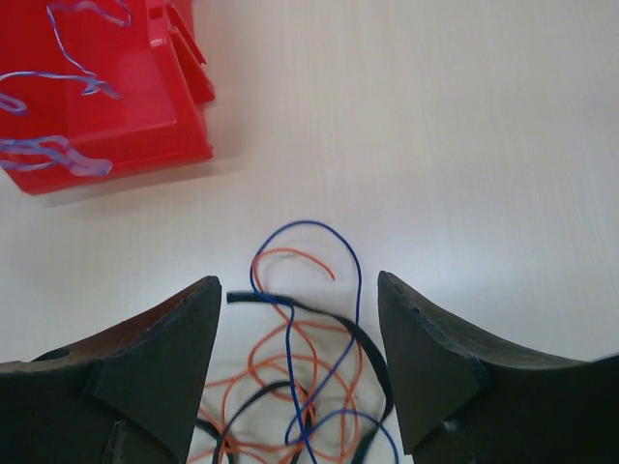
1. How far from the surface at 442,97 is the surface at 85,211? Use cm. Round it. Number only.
25
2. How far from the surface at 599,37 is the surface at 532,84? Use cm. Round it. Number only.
5
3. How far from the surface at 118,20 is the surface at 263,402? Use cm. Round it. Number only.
29
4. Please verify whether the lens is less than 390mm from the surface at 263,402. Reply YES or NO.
YES
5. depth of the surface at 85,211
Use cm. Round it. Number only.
25
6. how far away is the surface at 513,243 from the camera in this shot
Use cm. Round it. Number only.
23
